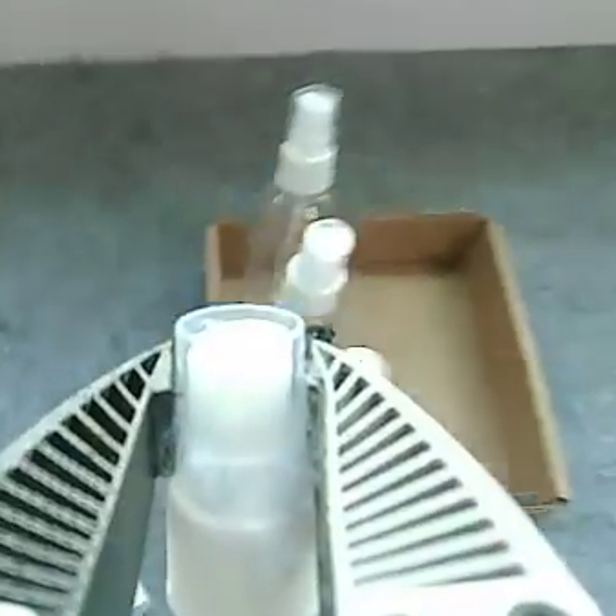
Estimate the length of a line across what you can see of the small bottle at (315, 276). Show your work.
Physical size ≈ 2.4 cm
Endpoints: (285, 270), (346, 283)
Apparent size = √((346 − 285)² + (283 − 270)²) = 62 px
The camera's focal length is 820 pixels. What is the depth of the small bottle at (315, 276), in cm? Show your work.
Distance from the camera = focal length × physical size ÷ apparent size = 820 × 2.4 ÷ 62 = 31.7 cm
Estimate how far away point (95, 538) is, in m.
0.094
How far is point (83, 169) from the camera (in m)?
0.496
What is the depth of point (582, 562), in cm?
38.1
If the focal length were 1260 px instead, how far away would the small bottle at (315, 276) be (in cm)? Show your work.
Distance from the camera = focal length × physical size ÷ apparent size = 1260 × 2.4 ÷ 62 = 48.8 cm
